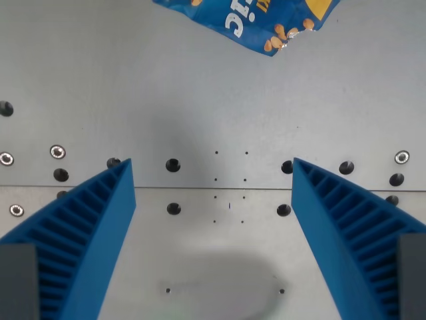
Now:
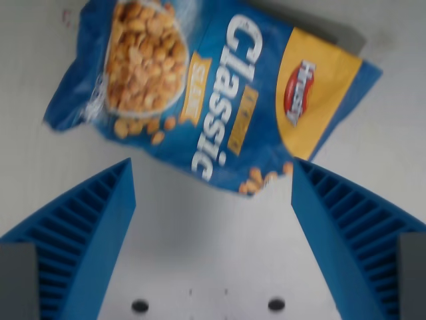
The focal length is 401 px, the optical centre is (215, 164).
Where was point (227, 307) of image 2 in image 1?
[247, 170]
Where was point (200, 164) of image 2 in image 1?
[232, 24]
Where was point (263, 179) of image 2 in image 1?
[285, 35]
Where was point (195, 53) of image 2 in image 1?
out of view
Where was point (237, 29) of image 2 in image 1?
out of view
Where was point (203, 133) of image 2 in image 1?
out of view
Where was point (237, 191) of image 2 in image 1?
[262, 49]
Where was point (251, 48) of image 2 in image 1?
out of view
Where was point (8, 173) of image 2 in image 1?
[67, 33]
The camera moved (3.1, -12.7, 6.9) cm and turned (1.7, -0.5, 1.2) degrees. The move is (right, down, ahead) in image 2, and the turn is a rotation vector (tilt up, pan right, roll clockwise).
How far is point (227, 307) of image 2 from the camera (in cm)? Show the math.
In image 1: (247, 170)
Lens distortion: small
Corrected for the turn = (247, 170) rotated by (-1.7, 0.5, -1.2) degrees = (251, 181)
Parallax in y = 181 - 307 = -126 px
Pixels from centre = 181 - 164 = 17 px
Depth = (focal length × move down - pixels from centre × move ahead) / parallax = (401 × (-12.7) - 17 × 6.9) / (-126) = (-5092.7 - 117.3) / (-126) = -5210 / (-126) = 41.3 cm
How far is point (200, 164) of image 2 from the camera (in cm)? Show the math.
In image 1: (232, 24)
Lens distortion: small
Corrected for the turn = (232, 24) rotated by (-1.7, 0.5, -1.2) degrees = (233, 37)
Parallax in y = 37 - 164 = -127 px
Pixels from centre = 37 - 164 = -127 px
Depth = (focal length × move down - pixels from centre × move ahead) / parallax = (401 × (-12.7) - (-127) × 6.9) / (-127) = (-5092.7 - (-876.3)) / (-127) = -4216.4 / (-127) = 33.2 cm
